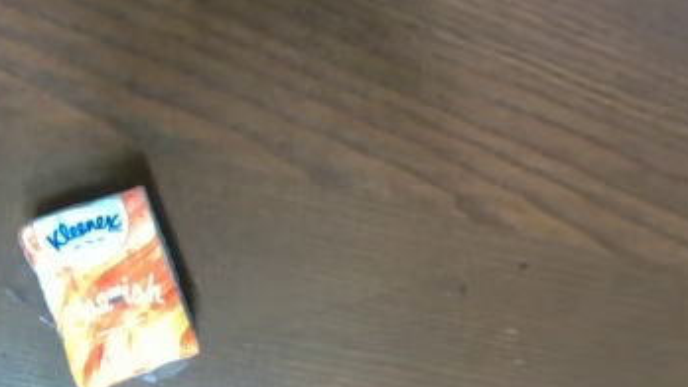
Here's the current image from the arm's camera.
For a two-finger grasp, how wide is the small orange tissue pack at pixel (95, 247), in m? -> 0.051
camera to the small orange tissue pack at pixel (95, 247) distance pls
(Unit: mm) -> 256
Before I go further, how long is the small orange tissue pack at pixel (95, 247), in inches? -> 2.8
